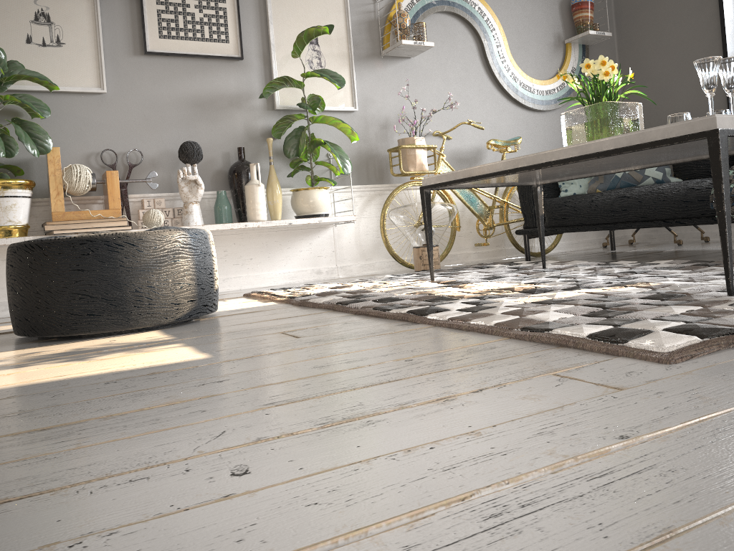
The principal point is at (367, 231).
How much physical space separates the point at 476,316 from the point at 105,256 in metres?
1.20

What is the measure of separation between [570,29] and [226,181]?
10.5 feet

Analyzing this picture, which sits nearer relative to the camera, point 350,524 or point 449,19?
point 350,524

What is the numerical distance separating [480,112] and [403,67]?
0.71 metres

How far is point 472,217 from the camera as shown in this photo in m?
4.66

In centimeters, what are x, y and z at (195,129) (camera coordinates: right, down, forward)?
(-101, -60, 374)

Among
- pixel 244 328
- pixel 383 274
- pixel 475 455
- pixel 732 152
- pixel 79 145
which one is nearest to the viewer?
pixel 475 455

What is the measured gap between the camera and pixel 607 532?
53cm

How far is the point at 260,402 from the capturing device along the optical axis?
41.4 inches

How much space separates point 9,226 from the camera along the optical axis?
3.00 m

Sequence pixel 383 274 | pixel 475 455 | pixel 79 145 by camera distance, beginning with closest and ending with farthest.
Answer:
pixel 475 455
pixel 79 145
pixel 383 274

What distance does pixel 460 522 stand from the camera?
0.57 metres

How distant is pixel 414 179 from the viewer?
418cm

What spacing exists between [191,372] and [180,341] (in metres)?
0.50

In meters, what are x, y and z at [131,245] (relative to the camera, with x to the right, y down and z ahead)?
(-0.78, 0.04, 2.09)

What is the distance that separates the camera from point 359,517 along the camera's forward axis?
0.59m

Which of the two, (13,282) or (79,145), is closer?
(13,282)

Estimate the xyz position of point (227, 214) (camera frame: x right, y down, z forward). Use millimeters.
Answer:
(-793, -102, 3605)

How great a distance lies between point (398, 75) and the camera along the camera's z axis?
4.42m

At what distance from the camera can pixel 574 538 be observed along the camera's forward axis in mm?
524

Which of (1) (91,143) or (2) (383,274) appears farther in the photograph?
(2) (383,274)

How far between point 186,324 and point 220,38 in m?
2.17

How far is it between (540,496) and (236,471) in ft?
1.13
